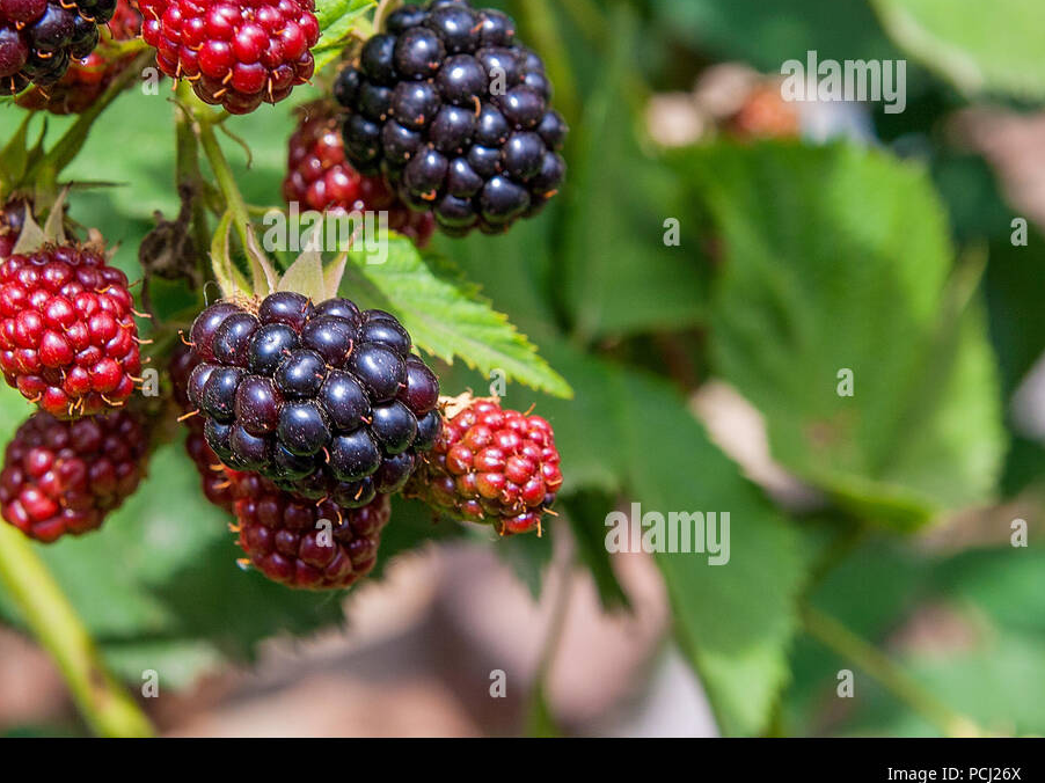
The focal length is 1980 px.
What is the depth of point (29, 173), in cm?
19.4
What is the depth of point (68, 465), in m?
0.197
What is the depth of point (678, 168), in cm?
27.7
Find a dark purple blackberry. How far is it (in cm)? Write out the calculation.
Location: (312, 396)
Opposite edges: (191, 343), (432, 441)
Size in pixels = √((432 - 191)² + (441 - 343)²) = 260 px
True size ≈ 2.3 cm
Distance = focal length · true size / size in pixels = 1980 · 2.3 / 260 = 17.5 cm
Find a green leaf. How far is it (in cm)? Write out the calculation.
Location: (854, 315)
Opposite edges: (764, 144), (944, 509)
Size in pixels = √((944 - 764)² + (509 - 144)²) = 407 px
True size ≈ 5.8 cm
Distance = focal length · true size / size in pixels = 1980 · 5.8 / 407 = 28.2 cm
